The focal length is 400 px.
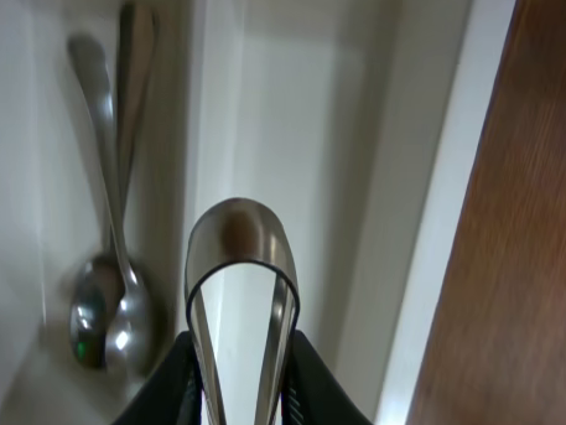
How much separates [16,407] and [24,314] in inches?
1.99

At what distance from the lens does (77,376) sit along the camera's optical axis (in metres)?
0.23

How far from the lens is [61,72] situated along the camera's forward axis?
0.19m

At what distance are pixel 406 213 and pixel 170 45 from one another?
0.14 metres

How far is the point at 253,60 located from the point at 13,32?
0.381 ft

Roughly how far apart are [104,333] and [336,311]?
132 mm

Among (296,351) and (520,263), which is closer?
(296,351)

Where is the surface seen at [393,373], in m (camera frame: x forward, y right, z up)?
(0.203, 0.054, -0.079)

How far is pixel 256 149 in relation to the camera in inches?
8.17

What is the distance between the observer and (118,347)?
215 millimetres

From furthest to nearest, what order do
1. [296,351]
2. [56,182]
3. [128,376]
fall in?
[128,376]
[56,182]
[296,351]

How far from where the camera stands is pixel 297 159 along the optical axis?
21.1cm

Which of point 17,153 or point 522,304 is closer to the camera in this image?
point 17,153

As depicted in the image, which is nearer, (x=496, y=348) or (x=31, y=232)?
(x=31, y=232)

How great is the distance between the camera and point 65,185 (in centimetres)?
20.5

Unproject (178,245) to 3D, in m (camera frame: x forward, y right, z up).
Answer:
(0.220, -0.058, -0.019)

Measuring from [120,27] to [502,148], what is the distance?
202 millimetres

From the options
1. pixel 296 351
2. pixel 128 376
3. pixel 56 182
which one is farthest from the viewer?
pixel 128 376

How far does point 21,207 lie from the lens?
0.20 m

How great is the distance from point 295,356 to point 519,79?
0.20 metres

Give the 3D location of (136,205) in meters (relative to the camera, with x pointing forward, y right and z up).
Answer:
(0.211, -0.079, 0.004)

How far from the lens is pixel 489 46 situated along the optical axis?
0.15 metres

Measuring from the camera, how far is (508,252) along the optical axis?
238mm
